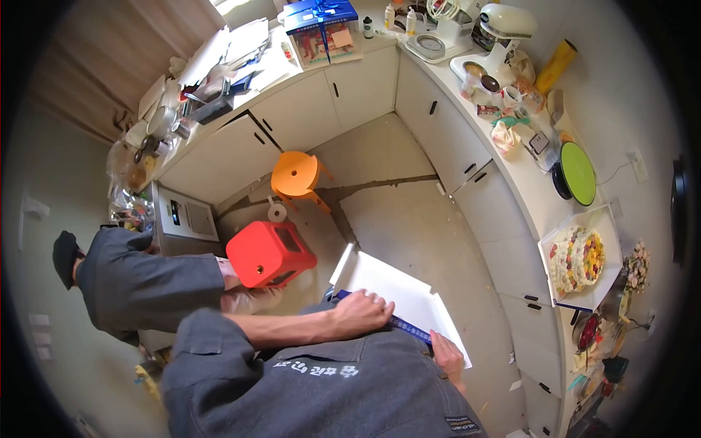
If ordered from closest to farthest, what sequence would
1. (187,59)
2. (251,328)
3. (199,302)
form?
(251,328), (199,302), (187,59)

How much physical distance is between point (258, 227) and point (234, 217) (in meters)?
0.751

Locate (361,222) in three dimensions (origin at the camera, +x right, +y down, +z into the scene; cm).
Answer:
(11.2, 6.8, 153.8)

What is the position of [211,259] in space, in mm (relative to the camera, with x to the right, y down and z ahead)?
(-615, 213, 887)

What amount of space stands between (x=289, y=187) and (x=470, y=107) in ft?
3.164

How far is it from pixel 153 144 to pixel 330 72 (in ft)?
3.517

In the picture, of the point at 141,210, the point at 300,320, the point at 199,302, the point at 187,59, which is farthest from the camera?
the point at 187,59

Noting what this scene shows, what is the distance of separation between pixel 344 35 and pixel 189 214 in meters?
1.352

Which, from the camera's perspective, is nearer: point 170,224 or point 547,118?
point 547,118

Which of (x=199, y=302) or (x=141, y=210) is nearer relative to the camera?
(x=199, y=302)

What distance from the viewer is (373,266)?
2.355 ft

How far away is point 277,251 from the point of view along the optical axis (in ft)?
3.557

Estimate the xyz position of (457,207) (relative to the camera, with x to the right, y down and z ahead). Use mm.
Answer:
(807, -39, 1475)

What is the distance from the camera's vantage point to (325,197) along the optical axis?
5.284 ft

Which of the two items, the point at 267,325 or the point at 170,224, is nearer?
the point at 267,325

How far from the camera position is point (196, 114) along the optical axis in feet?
2.682

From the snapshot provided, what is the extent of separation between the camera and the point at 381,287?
2.119 ft

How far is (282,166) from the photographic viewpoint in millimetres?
1201

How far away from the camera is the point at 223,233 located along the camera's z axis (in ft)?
5.488

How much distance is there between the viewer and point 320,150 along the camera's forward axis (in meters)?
1.680

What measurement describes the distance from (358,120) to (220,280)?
4.452 feet

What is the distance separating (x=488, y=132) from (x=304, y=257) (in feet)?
3.872

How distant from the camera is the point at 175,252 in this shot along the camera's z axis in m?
1.002
